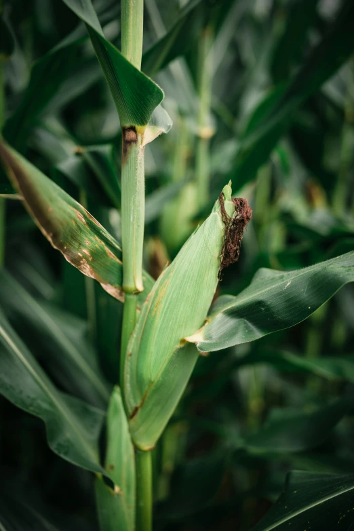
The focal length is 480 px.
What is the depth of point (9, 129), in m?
0.58
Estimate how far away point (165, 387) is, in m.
0.43
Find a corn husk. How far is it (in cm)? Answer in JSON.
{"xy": [171, 327], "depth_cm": 42.0}
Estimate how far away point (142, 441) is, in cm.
45.2
